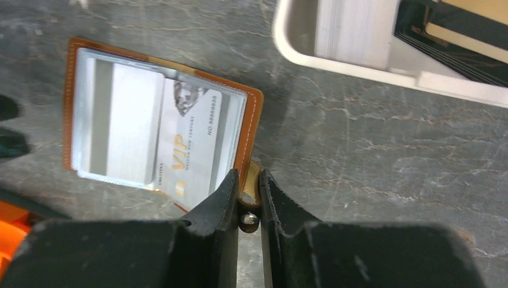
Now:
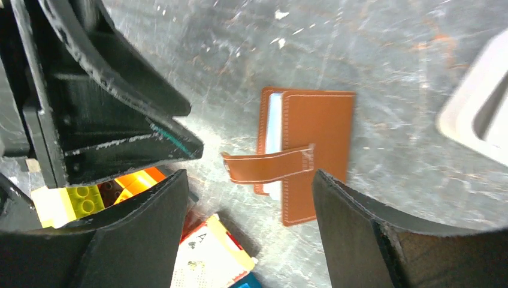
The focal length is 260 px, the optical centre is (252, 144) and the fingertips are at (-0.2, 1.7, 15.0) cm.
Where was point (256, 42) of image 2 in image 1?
[53, 9]
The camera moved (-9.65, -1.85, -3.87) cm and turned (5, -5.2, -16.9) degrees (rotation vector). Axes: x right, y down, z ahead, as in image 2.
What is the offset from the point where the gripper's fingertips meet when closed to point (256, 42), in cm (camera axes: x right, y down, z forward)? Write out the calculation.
In image 1: (53, 9)
Lens distortion: small
Without the rotation = (53, 9) rotated by (-5, 5.2, 16.9) degrees = (135, 0)
Parallax in x = 135 - 256 = -121 px
Pixels from centre = 135 - 252 = -117 px
Depth = (focal length * move right - pixels from centre * move ahead) / parallax = (260 * (-9.65) - (-117) * (-3.87)) / (-121) = (-2509 - 452.79) / (-121) = -2961.79 / (-121) = 24.5 cm
Right of the camera = (x - centre x) * depth / focal length = (256 - 252) * 24.5 / 260 = 0.4 cm
Down from the camera = (y - centre y) * depth / focal length = (42 - 144) * 24.5 / 260 = -9.6 cm
Offset = (right, down, depth) - fingertips = (0.4, -9.6, 24.5) - (-0.2, 1.7, 15.0) = (0.6, -11.3, 9.5) cm
Would closing now pinch that exact spot? no
